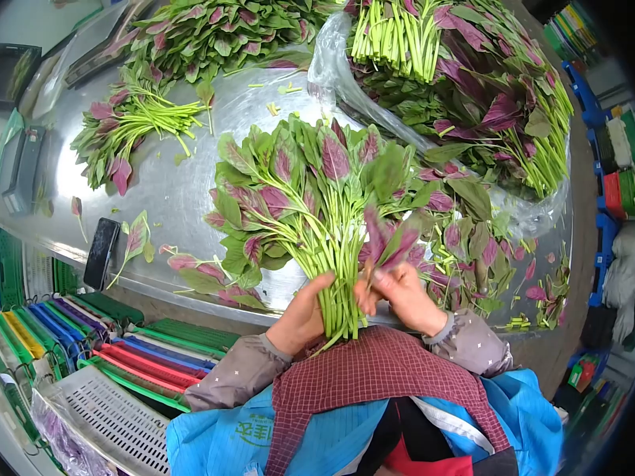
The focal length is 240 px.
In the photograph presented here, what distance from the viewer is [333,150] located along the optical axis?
33.1cm

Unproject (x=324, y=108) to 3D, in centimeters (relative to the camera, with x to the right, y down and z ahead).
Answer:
(1.9, -24.6, 41.8)

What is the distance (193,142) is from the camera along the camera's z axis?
0.418m

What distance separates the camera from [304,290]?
0.308m

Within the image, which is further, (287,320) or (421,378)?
(287,320)

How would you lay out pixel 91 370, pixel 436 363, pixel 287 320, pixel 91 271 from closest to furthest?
pixel 436 363
pixel 287 320
pixel 91 271
pixel 91 370

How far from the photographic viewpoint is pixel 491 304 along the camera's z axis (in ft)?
1.381

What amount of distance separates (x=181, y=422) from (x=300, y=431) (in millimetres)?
170

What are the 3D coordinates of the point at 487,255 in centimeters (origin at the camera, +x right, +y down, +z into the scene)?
(35.0, 3.2, 40.6)

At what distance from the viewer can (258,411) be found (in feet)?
0.675

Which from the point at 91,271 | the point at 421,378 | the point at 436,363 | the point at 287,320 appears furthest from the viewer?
the point at 91,271

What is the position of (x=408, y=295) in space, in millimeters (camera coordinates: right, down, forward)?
(105, 64, 260)

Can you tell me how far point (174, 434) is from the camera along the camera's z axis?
0.606 feet

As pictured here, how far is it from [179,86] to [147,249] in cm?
38.8

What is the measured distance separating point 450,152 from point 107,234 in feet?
2.373

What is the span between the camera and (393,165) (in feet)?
1.064

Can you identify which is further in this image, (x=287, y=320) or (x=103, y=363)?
(x=103, y=363)

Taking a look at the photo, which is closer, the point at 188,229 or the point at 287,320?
the point at 287,320

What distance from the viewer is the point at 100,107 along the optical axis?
32.8cm

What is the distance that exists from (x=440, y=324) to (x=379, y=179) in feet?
0.664

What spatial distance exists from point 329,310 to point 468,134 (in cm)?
37.0

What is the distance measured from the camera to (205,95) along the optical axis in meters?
0.408

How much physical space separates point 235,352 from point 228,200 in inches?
8.44
